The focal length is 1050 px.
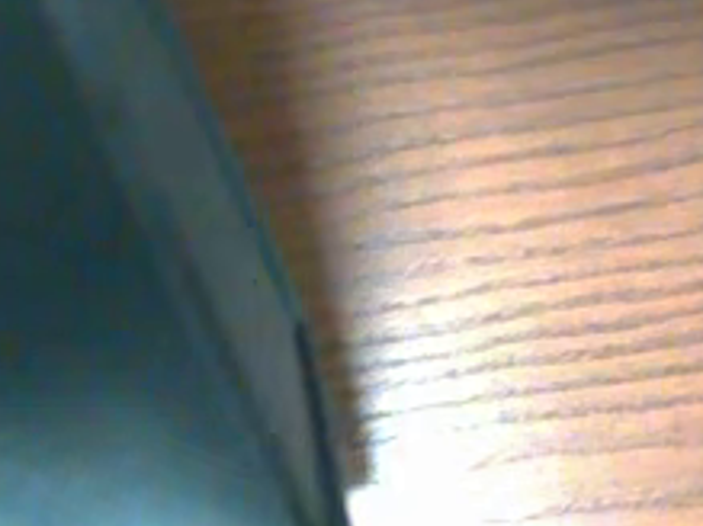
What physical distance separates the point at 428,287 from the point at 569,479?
0.147 feet

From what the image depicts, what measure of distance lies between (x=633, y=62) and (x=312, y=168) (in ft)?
0.187

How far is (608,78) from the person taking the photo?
179mm

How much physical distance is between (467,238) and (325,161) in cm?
2.8

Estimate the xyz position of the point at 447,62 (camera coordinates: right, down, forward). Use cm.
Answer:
(1.6, -3.4, 17.6)

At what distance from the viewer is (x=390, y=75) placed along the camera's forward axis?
0.576 feet

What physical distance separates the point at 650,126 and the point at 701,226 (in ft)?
0.066

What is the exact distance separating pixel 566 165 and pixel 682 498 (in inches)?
2.59

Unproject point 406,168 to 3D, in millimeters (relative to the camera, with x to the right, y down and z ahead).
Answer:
(9, -16, 180)

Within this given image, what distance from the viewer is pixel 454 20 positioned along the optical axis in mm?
175

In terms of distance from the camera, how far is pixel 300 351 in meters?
0.183

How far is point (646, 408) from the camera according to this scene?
19.4cm

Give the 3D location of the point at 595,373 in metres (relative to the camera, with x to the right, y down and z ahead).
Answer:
(0.043, 0.019, 0.192)

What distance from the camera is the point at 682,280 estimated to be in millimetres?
189

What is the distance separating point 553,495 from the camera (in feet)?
0.645

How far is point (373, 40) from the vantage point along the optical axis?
174 mm

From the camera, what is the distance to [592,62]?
179mm

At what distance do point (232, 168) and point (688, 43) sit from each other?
0.080m
